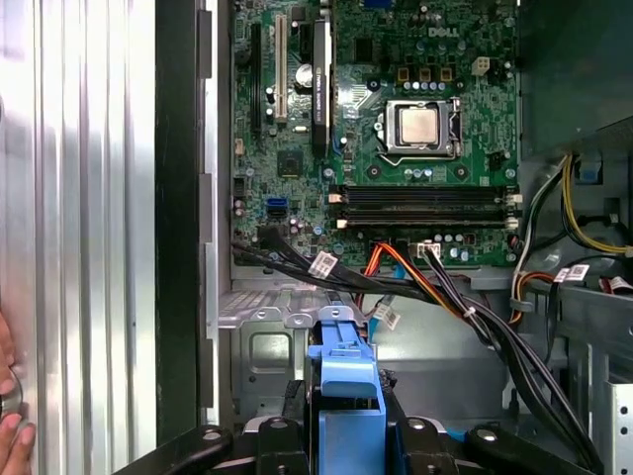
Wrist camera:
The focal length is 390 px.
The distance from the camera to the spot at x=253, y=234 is 13 inches.
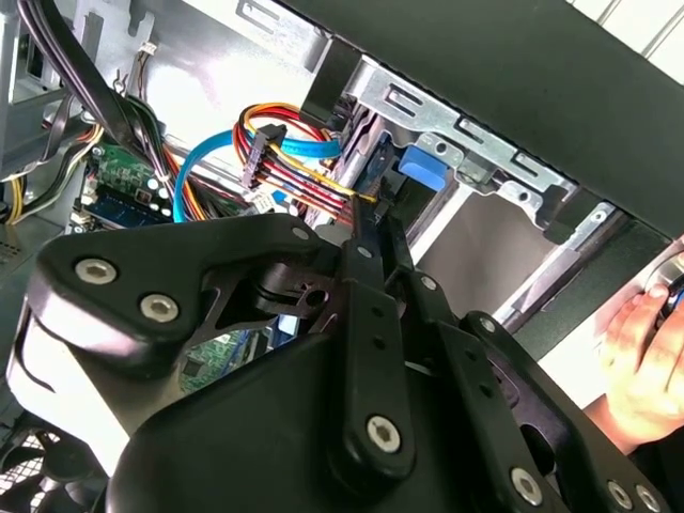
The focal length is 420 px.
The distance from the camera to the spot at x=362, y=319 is 3 inches.
